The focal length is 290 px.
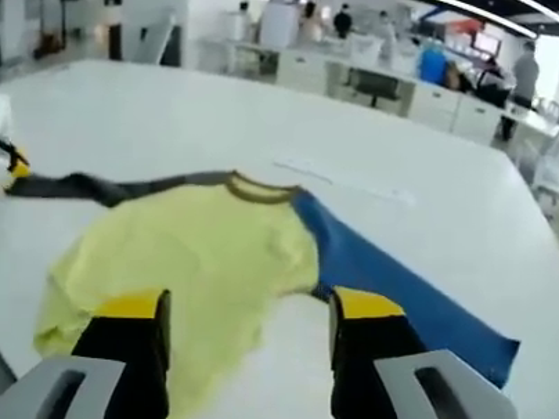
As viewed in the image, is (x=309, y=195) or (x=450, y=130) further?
(x=450, y=130)

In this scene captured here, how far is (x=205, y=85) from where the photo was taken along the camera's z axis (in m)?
1.05

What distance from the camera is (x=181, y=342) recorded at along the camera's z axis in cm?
26.7

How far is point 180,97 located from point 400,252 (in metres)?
0.83

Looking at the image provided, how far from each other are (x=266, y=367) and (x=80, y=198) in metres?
0.40

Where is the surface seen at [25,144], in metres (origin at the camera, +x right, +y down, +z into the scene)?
(-0.635, -0.137, 0.520)

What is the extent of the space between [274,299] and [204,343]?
3.87 inches

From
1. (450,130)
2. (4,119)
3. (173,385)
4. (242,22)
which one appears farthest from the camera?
(242,22)

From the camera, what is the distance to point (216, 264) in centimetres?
36.7

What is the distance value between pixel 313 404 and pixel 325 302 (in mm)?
133

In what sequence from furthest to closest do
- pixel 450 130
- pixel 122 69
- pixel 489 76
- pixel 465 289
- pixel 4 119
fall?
pixel 489 76
pixel 450 130
pixel 122 69
pixel 4 119
pixel 465 289

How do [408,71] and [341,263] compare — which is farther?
[408,71]

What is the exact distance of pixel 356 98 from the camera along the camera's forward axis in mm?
3305

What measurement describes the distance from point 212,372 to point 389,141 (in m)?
0.76

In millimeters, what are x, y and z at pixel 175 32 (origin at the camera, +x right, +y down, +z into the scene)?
(-1035, -1763, 2421)

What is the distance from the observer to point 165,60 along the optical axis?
2.57 metres

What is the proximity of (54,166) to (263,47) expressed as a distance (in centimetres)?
228.0

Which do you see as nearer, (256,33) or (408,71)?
(408,71)

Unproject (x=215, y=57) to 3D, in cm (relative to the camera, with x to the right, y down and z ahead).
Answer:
(-71.4, -171.7, 294.8)

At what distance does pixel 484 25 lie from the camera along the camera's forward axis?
5.53 meters

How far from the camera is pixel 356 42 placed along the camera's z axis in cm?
205.8

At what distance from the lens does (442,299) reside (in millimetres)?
358

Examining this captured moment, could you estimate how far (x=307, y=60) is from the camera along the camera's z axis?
224.2cm
